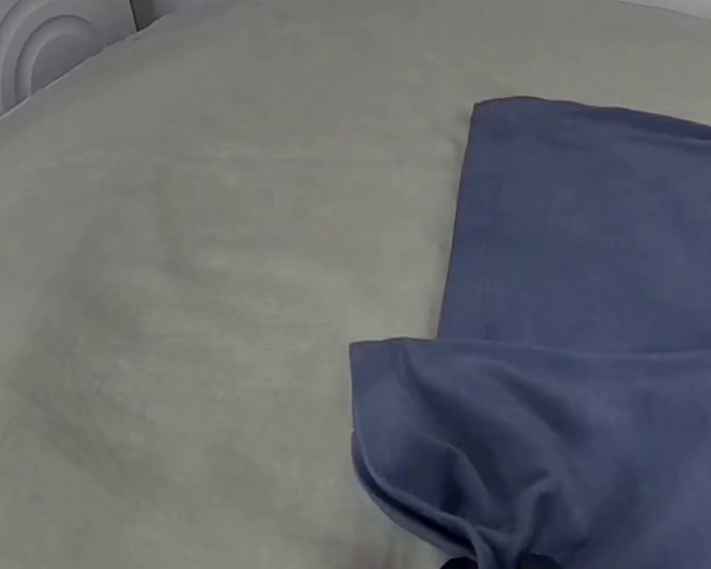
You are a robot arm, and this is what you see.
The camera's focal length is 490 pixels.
(1) Depth of pixel (266, 88) minus depth of pixel (290, 540)? Measure in mm.
Solution: by 289 mm
(2) i need the depth for pixel (140, 11)
Measure in mm.
Solution: Approximately 1228 mm.
(3) Say whether pixel (339, 542) sits closer to the lens than pixel (244, 284) does.
Solution: yes
